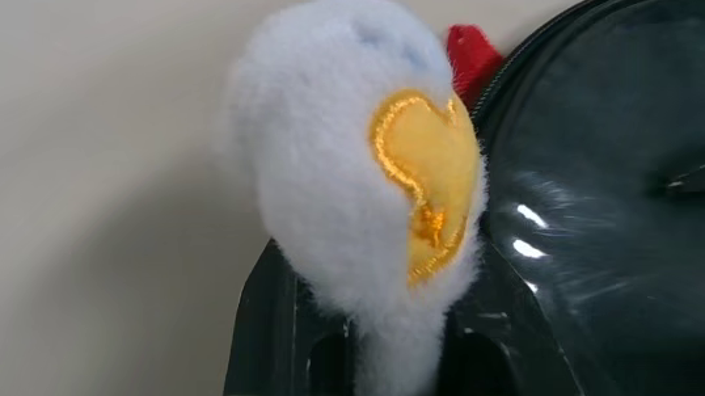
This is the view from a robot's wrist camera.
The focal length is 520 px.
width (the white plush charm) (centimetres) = 3.0
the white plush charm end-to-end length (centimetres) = 4.9
